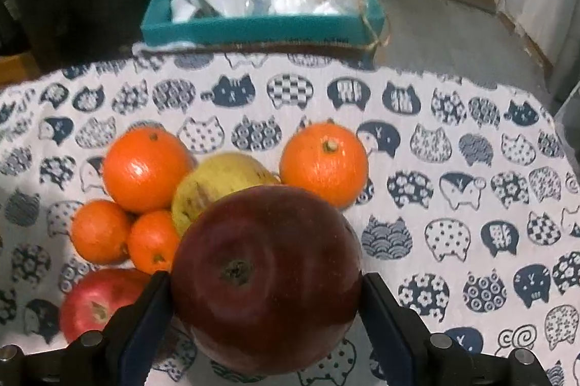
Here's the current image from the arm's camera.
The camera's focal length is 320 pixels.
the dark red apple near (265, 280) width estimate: 6.3 cm.
